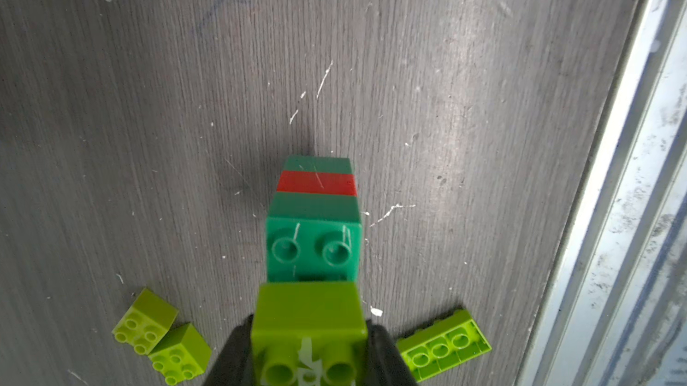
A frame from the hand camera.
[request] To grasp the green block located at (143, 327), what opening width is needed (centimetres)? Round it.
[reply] 3 centimetres
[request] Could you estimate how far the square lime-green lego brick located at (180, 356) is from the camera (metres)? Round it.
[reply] 0.23 metres
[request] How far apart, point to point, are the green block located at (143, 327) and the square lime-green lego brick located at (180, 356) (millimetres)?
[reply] 34 millimetres
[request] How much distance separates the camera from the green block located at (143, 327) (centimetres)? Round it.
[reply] 23 centimetres
